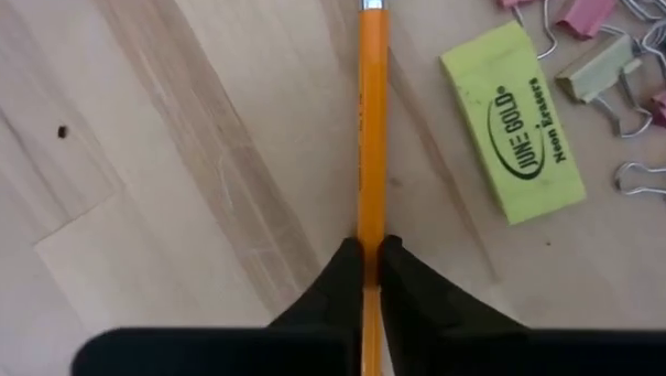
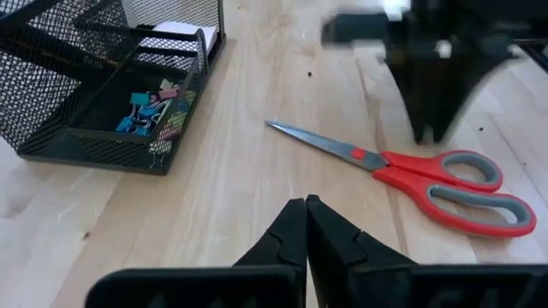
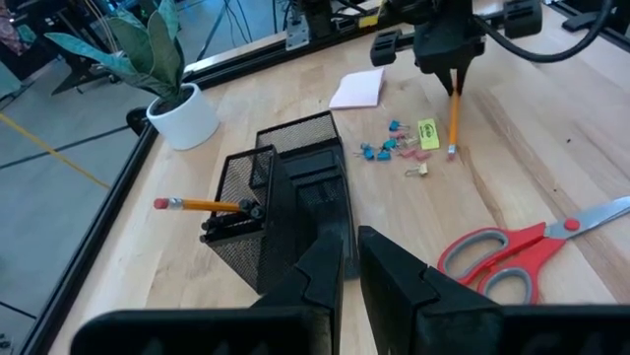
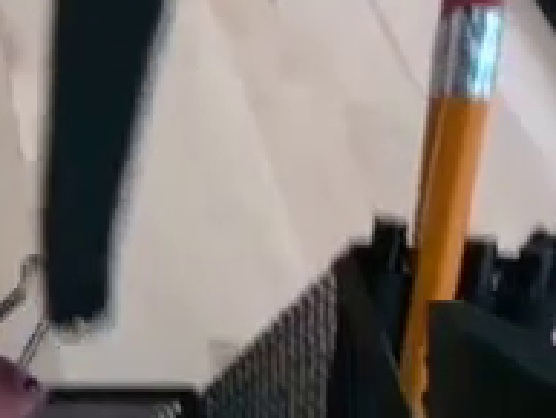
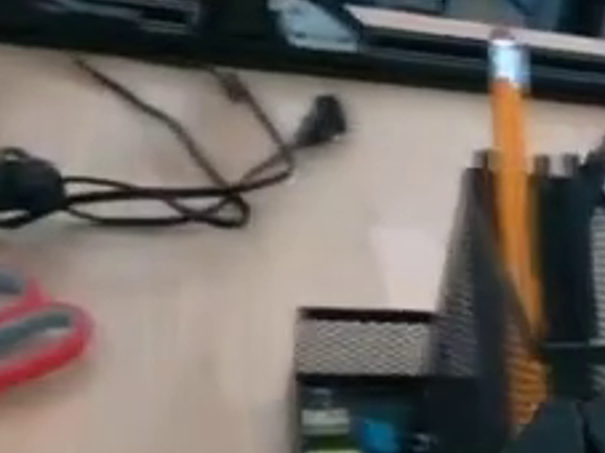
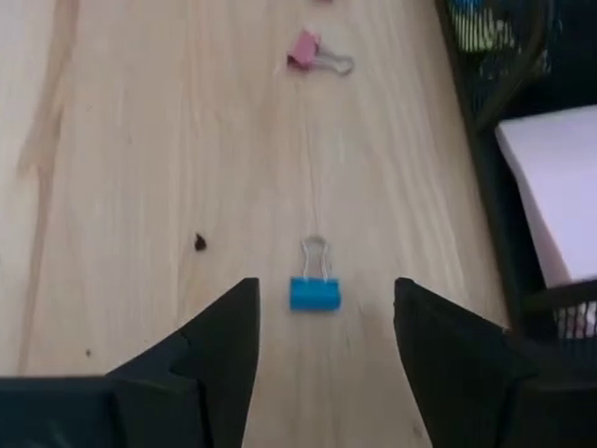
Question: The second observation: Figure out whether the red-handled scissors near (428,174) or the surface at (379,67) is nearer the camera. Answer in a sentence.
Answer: I'd say the red-handled scissors near (428,174).

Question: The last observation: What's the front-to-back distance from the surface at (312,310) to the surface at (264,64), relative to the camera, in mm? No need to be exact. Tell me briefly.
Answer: 34 mm.

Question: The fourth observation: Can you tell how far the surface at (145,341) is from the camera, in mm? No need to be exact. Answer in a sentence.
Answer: It's about 265 mm away.

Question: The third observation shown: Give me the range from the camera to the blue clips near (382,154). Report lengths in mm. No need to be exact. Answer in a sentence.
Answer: I'd estimate 385 mm.

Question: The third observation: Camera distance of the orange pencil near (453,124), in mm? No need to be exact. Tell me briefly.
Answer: About 372 mm from the camera.

